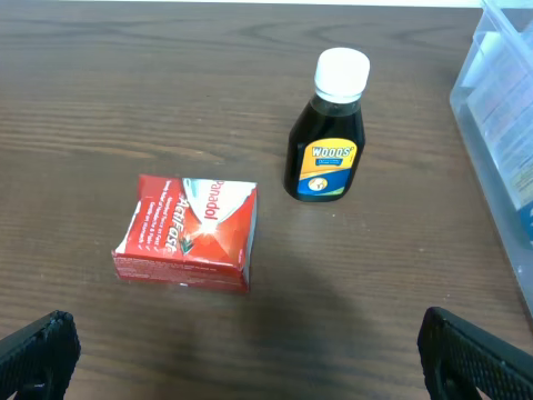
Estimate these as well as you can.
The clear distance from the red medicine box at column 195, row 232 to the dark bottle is 3 cm.
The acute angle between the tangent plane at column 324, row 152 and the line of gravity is 1 deg.
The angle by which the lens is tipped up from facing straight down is 41 deg.
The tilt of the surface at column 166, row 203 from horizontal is 1 deg.
